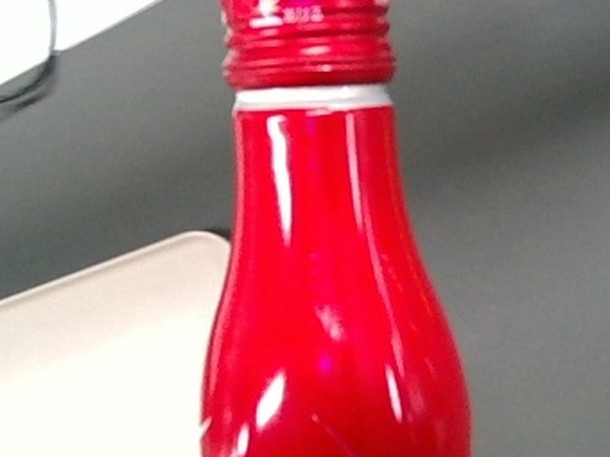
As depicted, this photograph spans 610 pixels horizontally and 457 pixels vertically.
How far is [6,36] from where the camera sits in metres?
0.54

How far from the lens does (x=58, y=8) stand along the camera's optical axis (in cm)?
52.7

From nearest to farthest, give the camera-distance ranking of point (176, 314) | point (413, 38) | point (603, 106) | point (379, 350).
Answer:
point (379, 350) → point (603, 106) → point (413, 38) → point (176, 314)

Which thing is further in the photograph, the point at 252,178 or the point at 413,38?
the point at 413,38

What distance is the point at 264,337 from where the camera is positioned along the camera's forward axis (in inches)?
4.49

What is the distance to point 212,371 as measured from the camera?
0.403 ft

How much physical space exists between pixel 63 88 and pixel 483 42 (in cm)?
30.0

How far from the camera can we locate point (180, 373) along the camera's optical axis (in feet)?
1.65

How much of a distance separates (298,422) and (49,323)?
0.46 meters

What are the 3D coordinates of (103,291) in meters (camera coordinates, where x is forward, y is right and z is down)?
(0.517, -0.144, 0.046)

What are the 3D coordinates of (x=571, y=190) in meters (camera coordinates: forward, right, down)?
(0.435, 0.173, -0.025)

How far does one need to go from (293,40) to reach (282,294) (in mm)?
40

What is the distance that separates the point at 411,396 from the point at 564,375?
36.7cm

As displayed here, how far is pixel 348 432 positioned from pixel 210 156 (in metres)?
0.40

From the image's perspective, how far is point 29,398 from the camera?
534 millimetres

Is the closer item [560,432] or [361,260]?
[361,260]

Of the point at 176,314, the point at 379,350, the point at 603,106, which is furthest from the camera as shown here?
the point at 176,314

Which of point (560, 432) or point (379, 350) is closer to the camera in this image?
point (379, 350)

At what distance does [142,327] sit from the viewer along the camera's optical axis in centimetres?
51.0

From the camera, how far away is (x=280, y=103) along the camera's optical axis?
0.11 metres

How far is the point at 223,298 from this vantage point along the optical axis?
125mm

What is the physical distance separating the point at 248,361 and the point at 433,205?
1.171 feet

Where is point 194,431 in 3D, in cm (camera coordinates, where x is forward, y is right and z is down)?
(50.2, -7.8, 14.6)
